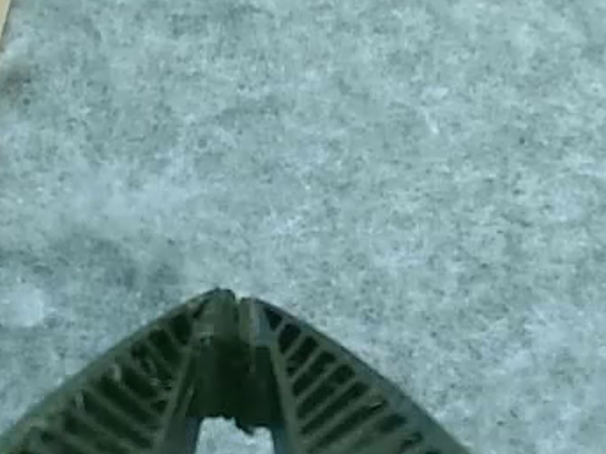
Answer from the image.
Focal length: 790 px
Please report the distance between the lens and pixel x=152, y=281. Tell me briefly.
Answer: The estimated depth of pixel x=152, y=281 from the camera is 15.3 cm.
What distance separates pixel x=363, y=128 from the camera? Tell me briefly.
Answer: The camera sees pixel x=363, y=128 at a depth of 16.2 cm.
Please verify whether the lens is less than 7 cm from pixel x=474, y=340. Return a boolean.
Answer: False
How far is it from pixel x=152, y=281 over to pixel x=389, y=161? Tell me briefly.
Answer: Pixel x=389, y=161 lies at a distance from pixel x=152, y=281 of about 5.3 cm.
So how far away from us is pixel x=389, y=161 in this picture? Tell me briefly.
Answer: The estimated depth of pixel x=389, y=161 from the camera is 16.1 cm.
